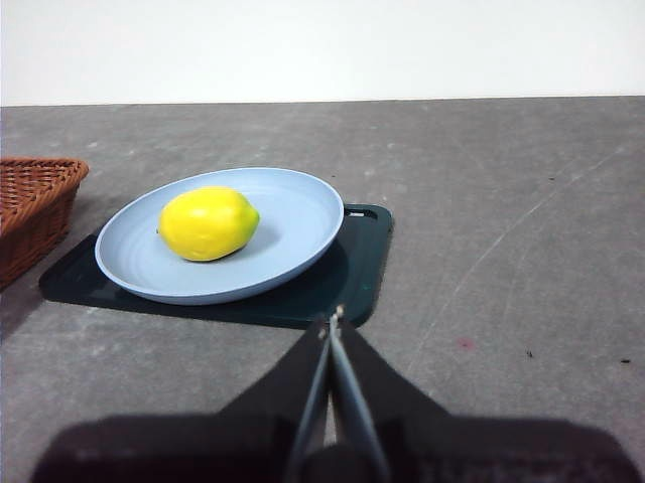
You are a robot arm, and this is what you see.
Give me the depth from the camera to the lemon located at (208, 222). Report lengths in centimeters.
33.7 centimeters
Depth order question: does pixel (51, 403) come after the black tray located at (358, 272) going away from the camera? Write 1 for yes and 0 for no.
0
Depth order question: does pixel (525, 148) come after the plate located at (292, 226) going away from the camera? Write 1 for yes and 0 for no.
1
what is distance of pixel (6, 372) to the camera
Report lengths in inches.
11.5 inches
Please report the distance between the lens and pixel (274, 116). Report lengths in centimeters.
70.0 centimeters
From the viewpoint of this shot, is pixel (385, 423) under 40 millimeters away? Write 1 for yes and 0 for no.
0
